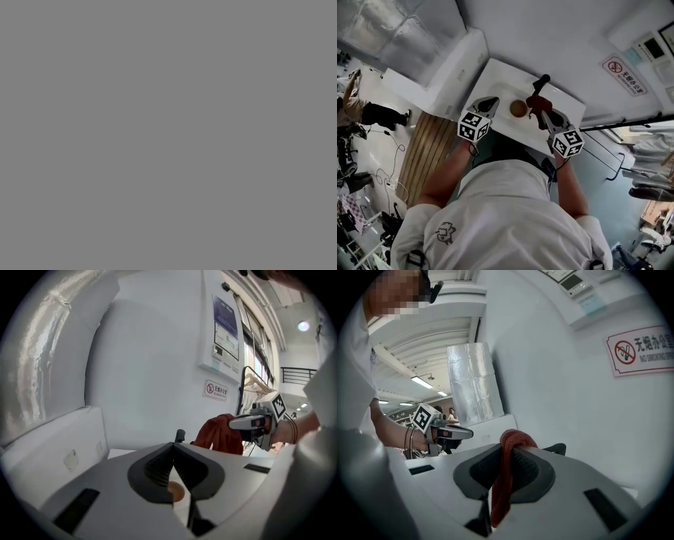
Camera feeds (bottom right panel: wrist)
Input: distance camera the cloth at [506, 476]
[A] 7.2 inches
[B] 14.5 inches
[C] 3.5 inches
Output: C
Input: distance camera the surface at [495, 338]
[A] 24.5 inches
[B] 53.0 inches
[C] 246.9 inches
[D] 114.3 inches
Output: A
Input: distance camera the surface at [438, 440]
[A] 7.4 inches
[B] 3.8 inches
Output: A
